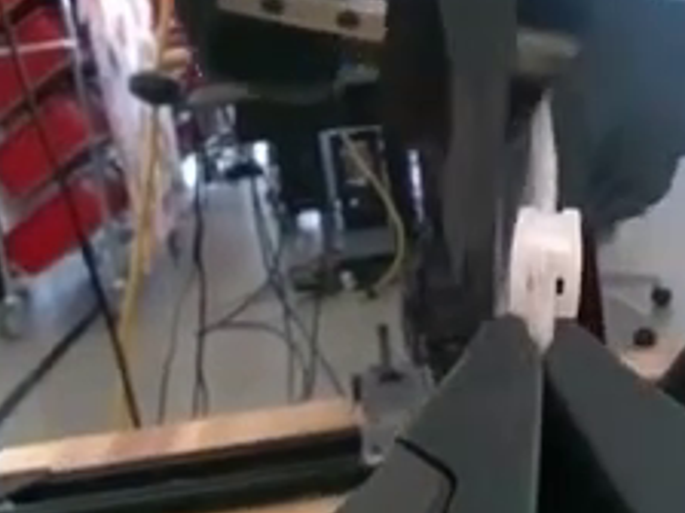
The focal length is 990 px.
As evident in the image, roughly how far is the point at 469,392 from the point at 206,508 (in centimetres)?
66.2

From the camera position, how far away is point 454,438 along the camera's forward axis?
0.075 m

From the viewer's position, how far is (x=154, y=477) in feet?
2.498

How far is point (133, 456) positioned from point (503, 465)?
2.522 ft

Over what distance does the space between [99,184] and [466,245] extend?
3.838 metres

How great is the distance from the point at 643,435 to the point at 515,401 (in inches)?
0.45

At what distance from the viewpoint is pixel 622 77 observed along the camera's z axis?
22.4cm

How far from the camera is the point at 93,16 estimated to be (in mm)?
3835

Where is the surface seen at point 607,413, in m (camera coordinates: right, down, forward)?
(0.021, 0.013, 0.079)

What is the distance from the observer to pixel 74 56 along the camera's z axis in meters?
3.759

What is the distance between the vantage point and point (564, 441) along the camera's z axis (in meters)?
0.083

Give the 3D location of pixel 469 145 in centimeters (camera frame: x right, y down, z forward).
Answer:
(2.8, -2.4, 21.1)

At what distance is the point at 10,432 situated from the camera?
3.154 metres

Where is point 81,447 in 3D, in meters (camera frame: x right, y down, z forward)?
(-0.210, 0.155, 0.848)

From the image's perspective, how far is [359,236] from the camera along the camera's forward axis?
3.888 metres

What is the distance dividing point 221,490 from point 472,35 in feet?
1.804

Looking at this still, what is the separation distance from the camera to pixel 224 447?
31.21 inches
